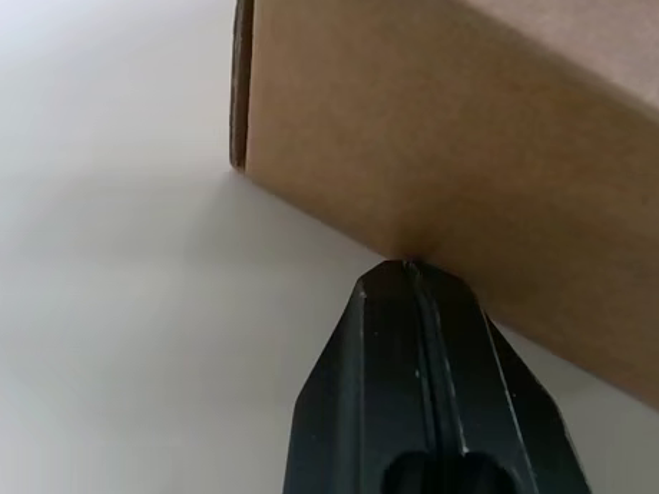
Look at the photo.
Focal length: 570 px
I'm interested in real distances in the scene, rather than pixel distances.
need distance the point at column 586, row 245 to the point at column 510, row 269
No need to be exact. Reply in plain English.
The distance from the point at column 586, row 245 to the point at column 510, row 269 is 14 mm.

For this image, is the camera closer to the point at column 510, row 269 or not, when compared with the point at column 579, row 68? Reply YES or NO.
NO

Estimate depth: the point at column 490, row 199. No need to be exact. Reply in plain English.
The camera sees the point at column 490, row 199 at a depth of 69 mm.

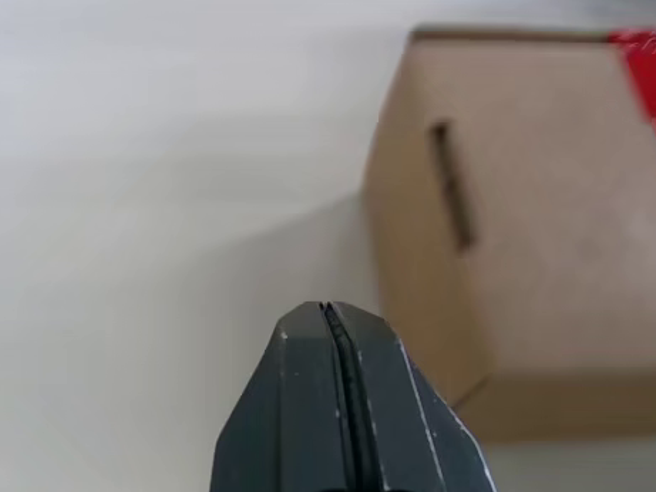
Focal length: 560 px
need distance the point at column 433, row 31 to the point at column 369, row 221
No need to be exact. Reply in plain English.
The distance from the point at column 433, row 31 to the point at column 369, row 221 is 62 mm.

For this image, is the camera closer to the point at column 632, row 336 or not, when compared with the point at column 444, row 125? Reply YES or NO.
YES

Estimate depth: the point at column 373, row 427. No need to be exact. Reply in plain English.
The camera sees the point at column 373, row 427 at a depth of 60 mm.

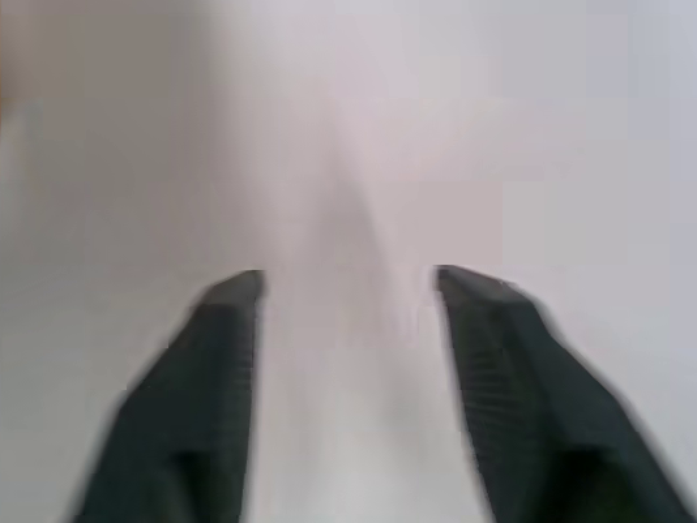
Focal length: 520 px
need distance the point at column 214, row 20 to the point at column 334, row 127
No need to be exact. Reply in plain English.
The distance from the point at column 214, row 20 to the point at column 334, row 127 is 52 mm.

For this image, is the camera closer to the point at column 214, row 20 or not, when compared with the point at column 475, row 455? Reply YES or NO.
NO

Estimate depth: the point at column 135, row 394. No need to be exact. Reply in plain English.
The camera sees the point at column 135, row 394 at a depth of 65 mm.

